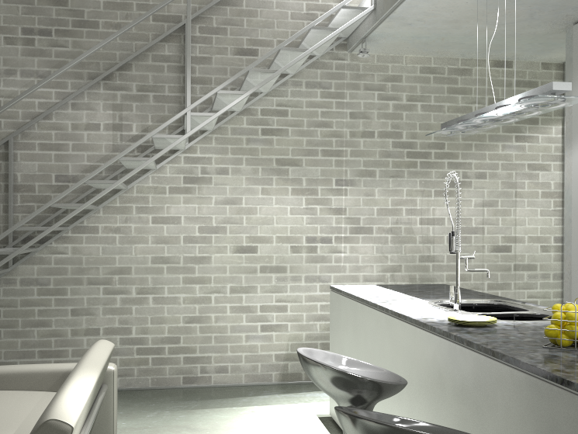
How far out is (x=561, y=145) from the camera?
6613 millimetres

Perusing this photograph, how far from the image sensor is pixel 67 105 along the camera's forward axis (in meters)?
5.87

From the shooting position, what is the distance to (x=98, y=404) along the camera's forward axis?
3856 millimetres

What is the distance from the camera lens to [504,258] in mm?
6510

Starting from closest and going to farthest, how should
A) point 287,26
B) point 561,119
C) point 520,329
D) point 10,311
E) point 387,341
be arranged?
point 520,329 < point 387,341 < point 10,311 < point 287,26 < point 561,119

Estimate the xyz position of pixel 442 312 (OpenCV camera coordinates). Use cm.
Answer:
(79, 49, 353)

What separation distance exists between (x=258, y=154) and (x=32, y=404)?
299 centimetres

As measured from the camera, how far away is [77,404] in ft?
9.17

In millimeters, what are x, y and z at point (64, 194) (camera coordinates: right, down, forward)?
(-1614, -161, 4976)

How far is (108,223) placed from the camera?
592 cm

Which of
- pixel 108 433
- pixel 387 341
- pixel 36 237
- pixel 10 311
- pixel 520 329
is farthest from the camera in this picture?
pixel 10 311

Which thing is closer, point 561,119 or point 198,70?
point 198,70

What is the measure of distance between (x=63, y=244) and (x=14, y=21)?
191 cm

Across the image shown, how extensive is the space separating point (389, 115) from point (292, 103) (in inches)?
35.5

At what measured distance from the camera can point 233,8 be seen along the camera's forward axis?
20.1 ft

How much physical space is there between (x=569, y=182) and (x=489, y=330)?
2.87 m

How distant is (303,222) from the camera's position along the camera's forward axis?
6.19 meters

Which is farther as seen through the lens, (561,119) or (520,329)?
(561,119)

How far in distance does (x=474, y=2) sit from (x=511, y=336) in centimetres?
292

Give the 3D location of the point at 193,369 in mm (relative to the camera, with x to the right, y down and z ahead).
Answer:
(-837, 1341, 6023)

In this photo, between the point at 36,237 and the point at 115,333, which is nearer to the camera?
the point at 36,237

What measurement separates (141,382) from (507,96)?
4.26 metres

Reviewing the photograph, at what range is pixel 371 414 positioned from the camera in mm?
2097
